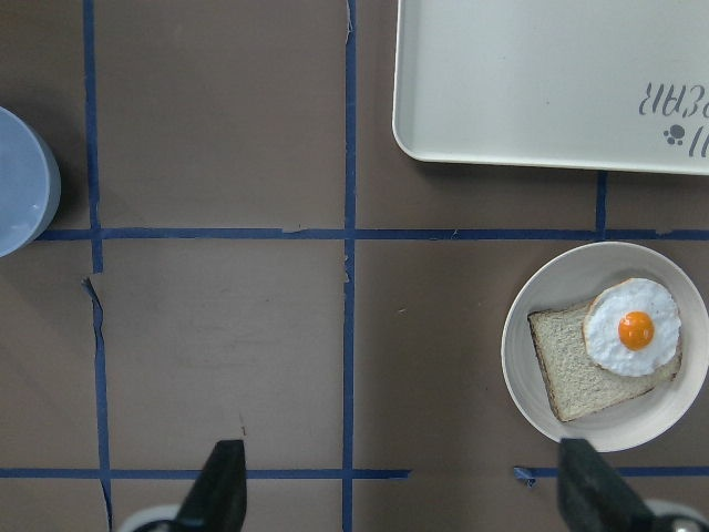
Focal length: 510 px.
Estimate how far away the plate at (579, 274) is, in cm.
48.6
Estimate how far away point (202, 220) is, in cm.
48.6
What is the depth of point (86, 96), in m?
0.474
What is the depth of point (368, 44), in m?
0.474
